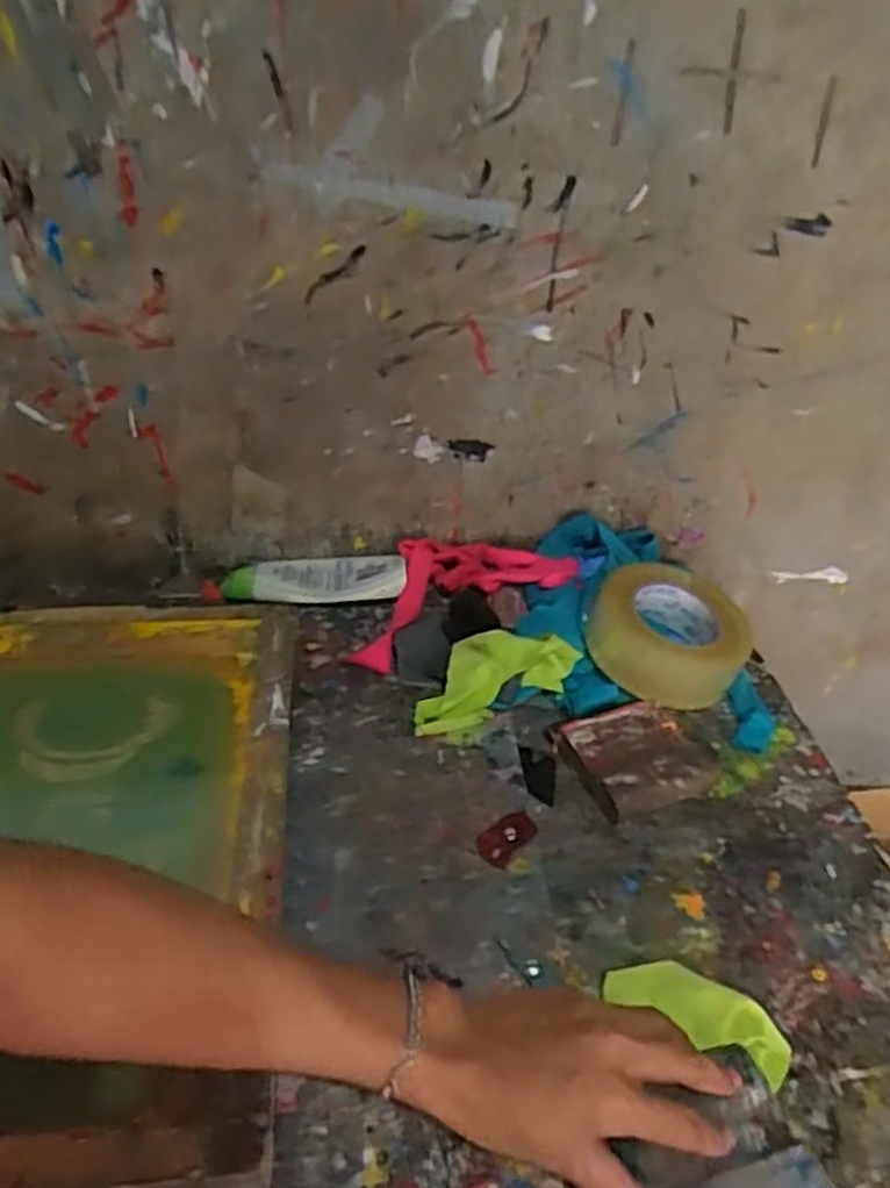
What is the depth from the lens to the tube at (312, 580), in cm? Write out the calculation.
Edges: (220, 587), (405, 577)
Real span across the line of sight ≈ 17.8 cm
Apparent span = √((405 - 220)² + (587 - 577)²) = 185 px
Focal length ≈ 900 px
Distance from the camera = focal length · real span / apparent span = 900 · 17.8 / 185 = 86.6 cm
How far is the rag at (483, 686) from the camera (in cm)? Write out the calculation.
Edges: (414, 733), (580, 652)
Real span across the line of sight ≈ 15.2 cm
Apparent span = √((580 - 414)² + (733 - 652)²) = 185 px
Distance from the camera = focal length · real span / apparent span = 900 · 15.2 / 185 = 73.9 cm
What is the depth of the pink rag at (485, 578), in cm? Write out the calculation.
Edges: (358, 667), (572, 559)
Real span across the line of sight ≈ 22.2 cm
Apparent span = √((572 - 358)² + (667 - 559)²) = 240 px
Distance from the camera = focal length · real span / apparent span = 900 · 22.2 / 240 = 83.2 cm
